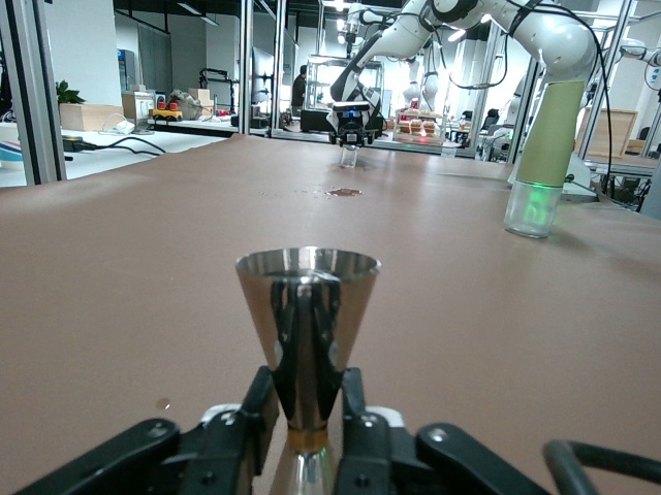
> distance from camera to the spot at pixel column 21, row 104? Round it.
57 centimeters
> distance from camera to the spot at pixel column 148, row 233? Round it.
49 centimeters
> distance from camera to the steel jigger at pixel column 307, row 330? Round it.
11 centimeters
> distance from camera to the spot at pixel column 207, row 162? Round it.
102 centimeters
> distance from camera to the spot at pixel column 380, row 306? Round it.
37 centimeters
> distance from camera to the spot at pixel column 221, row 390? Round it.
24 centimeters
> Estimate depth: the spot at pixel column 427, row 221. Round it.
67 centimeters
